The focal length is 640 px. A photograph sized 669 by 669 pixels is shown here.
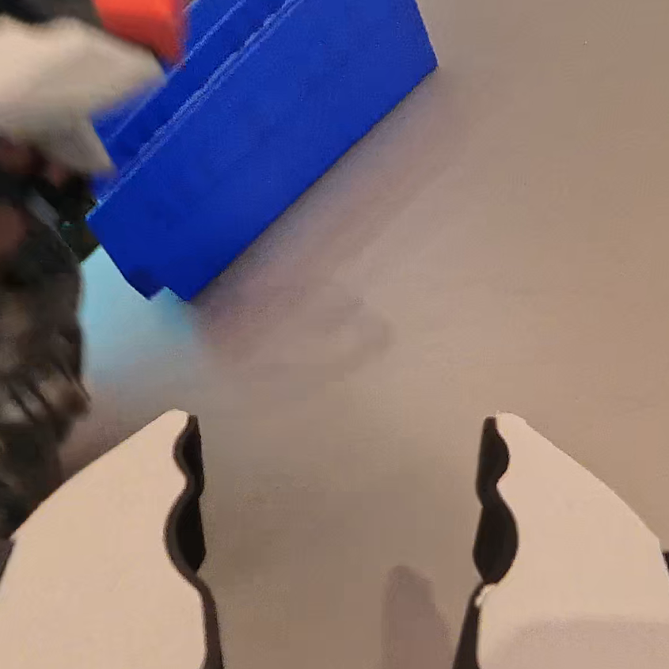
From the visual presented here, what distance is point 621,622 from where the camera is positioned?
0.238ft

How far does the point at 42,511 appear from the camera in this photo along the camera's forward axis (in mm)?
93

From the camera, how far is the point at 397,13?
495mm

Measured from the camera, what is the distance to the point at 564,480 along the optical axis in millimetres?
102

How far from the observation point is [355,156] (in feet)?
1.716

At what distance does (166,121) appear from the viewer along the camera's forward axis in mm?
658

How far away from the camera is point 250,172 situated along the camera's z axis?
1.651 ft
